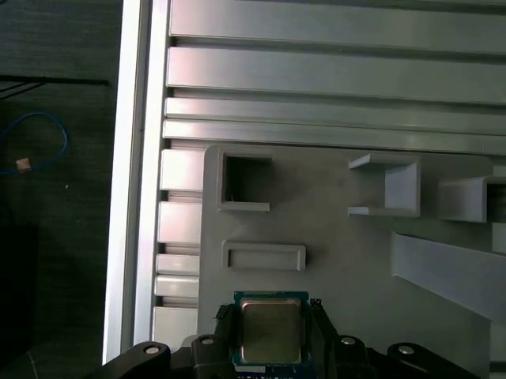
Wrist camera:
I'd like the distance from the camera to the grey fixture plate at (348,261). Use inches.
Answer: 9.0 in
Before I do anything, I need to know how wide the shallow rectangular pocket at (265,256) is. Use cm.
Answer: 1.9 cm
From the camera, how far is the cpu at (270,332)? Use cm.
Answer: 14.8 cm
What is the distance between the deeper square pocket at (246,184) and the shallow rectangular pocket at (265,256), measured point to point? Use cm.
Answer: 5.3 cm
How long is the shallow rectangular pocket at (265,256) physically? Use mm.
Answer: 58 mm
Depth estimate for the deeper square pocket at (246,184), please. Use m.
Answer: 0.229 m
